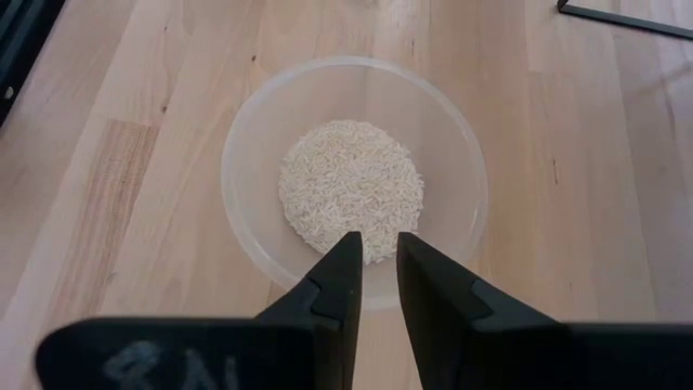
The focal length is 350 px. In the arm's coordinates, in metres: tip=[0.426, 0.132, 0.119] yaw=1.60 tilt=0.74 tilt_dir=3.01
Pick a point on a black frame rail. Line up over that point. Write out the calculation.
Black frame rail: at (636, 23)
Going straight down, the gripper lands at: (333, 292)
Error right in the picture ≈ 0.301 m
Error up in the picture ≈ 0.265 m
Picture right, in the arm's axes = (cos(yaw), sin(yaw)) = (cos(1.60), sin(1.60)) = (-0.029, 1.000)
Picture up, in the arm's axes = (-sin(yaw), cos(yaw)) = (-1.000, -0.029)
Move = error right * picture right + error up * picture up = 0.301 * (-0.029, 1.000) + 0.265 * (-1.000, -0.029) = (-0.274, 0.293) m
Target = tip + move = (0.426, 0.132) + (-0.274, 0.293) = (0.152, 0.425) m
Distance to move = sqrt((-0.274)^2 + 0.293^2) = 0.401 m
Lined up before the move (within 0.02 m)? 0.401 >= 0.02, so no
